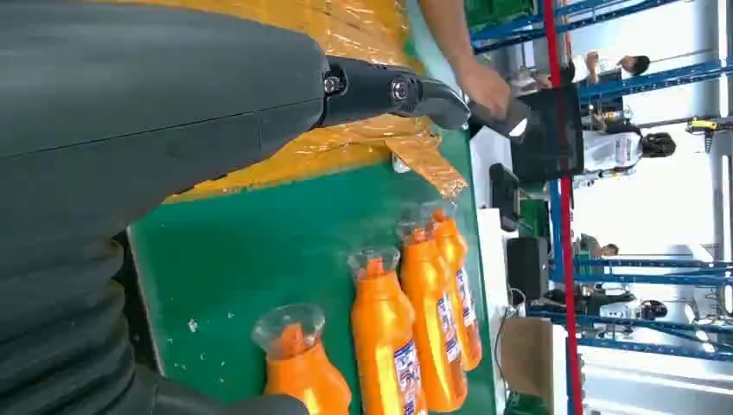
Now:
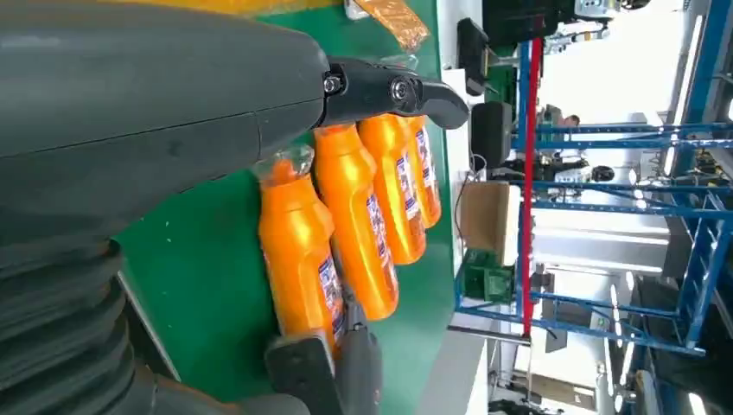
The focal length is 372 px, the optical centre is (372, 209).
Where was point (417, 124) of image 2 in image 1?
[456, 264]
